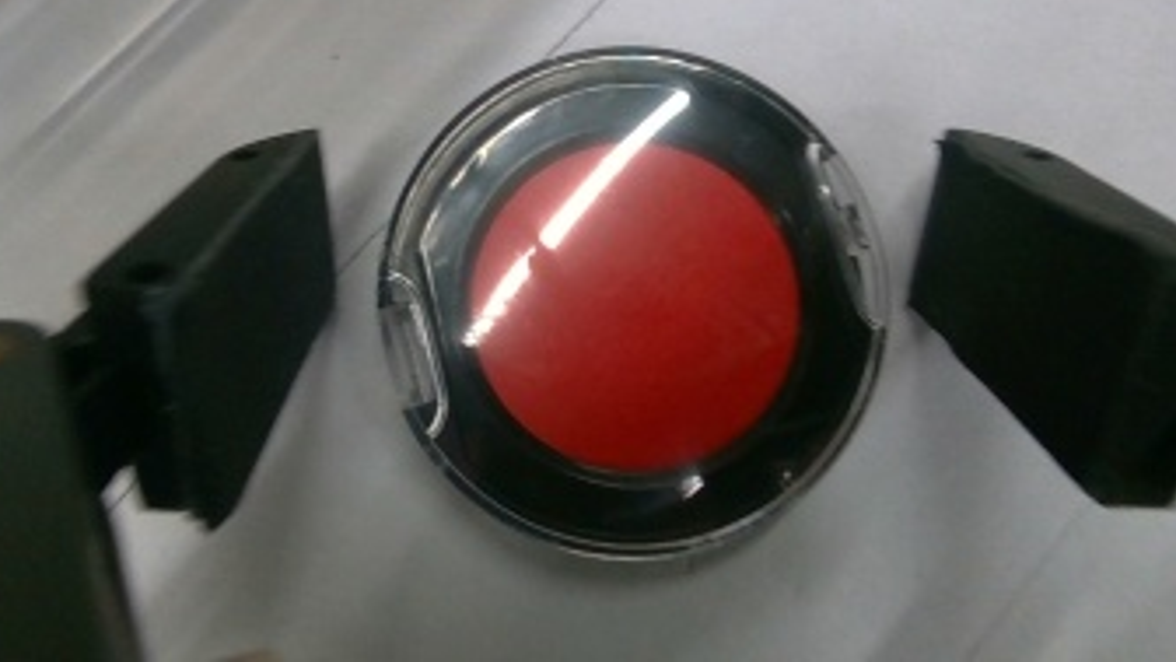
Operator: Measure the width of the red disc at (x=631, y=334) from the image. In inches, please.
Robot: 1.6 inches.
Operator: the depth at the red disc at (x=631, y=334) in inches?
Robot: 3.7 inches.
